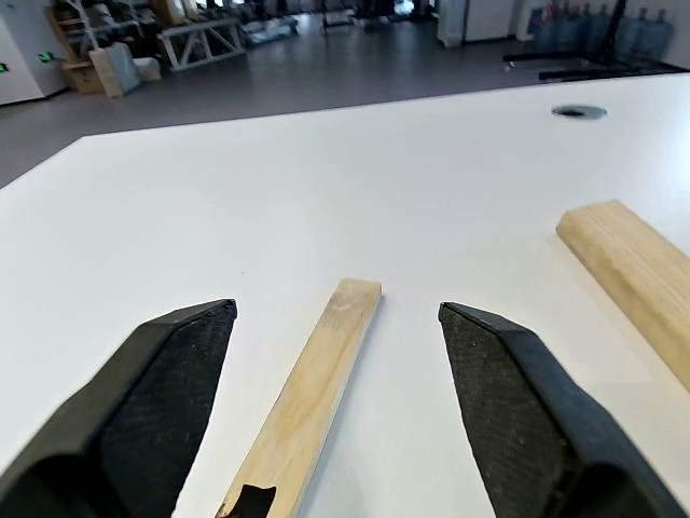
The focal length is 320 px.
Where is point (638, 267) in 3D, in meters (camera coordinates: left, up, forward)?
(-0.150, 0.008, 0.168)

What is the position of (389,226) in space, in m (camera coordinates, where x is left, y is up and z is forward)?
(-0.033, 0.042, 0.244)

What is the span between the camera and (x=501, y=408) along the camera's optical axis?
0.066 meters

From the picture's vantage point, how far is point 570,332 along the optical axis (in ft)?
0.528

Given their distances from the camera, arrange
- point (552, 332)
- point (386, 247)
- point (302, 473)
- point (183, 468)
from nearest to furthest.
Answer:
1. point (183, 468)
2. point (302, 473)
3. point (552, 332)
4. point (386, 247)

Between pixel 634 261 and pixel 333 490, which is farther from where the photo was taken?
pixel 634 261

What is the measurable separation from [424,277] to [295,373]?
0.321ft

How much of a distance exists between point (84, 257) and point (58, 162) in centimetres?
26.7

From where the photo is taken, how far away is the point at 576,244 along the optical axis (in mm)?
199

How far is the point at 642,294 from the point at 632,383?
45 millimetres

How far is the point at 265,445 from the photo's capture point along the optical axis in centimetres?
12.5

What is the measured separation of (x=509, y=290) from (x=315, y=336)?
0.111 meters

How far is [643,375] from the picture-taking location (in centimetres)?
14.4

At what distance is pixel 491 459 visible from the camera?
0.225 feet

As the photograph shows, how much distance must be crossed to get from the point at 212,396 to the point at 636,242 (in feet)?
0.731

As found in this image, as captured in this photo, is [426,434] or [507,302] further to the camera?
[507,302]

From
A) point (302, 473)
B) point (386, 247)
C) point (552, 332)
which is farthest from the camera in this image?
point (386, 247)

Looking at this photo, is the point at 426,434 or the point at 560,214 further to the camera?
the point at 560,214

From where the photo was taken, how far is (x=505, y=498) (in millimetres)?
64

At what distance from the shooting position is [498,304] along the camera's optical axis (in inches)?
6.98

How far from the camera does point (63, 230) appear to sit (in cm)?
29.1

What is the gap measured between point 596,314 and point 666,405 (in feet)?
0.157

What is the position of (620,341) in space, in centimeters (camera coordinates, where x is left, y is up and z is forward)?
(-13.1, -2.8, 15.6)
